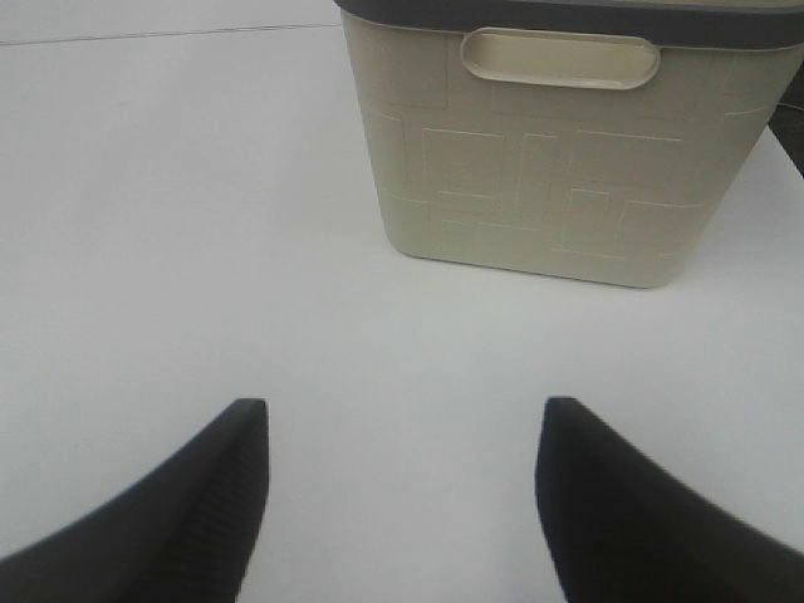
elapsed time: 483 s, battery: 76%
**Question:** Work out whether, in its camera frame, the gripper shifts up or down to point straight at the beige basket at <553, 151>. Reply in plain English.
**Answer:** Head up to aim at the beige basket at <553, 151>.

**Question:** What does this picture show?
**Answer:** A beige plastic bin with a dark rim sits on a plain pale surface, with two dark gripper fingers reaching in from the bottom of the view.

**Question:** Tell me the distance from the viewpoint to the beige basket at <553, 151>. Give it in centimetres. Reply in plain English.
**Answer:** Around 35.2 cm.

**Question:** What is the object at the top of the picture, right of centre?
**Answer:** A beige plastic bin

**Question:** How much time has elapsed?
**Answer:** The elapsed time is 483 s.

